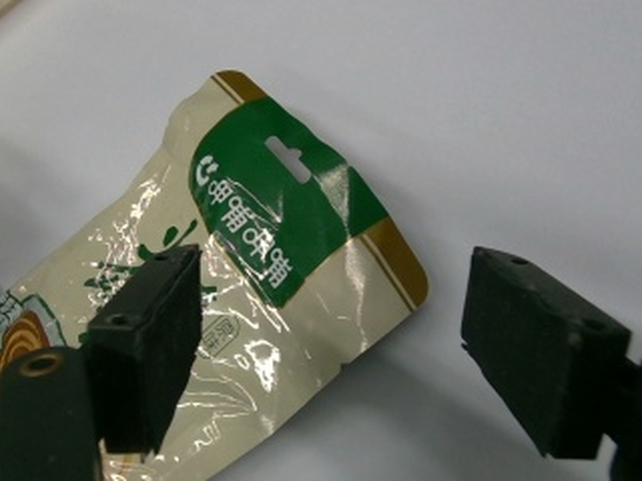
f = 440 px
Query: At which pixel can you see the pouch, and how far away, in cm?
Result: [217, 291], 15 cm
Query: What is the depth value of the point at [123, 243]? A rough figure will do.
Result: Its depth is about 17 cm.
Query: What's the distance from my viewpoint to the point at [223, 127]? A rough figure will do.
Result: It's about 17 cm away.
